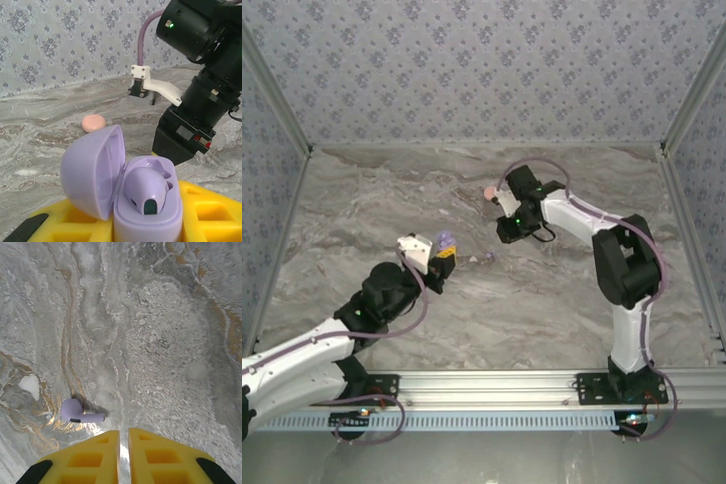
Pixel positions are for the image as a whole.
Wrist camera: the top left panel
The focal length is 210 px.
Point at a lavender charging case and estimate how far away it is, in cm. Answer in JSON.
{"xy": [131, 220], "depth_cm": 5.2}
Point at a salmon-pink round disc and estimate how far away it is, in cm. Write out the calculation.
Pixel: (93, 123)
Endpoints: (82, 126), (103, 118)
Span in the image = sqrt((103 - 82)^2 + (126 - 118)^2) = 22 px
True span: about 4.6 cm
Distance = focal length * true span / span in the image = 210 * 4.6 / 22 = 43.9 cm
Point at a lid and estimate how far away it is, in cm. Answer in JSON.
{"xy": [86, 170], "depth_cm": 5.4}
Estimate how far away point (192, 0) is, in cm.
21.3
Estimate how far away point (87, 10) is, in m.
0.53
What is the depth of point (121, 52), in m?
0.65
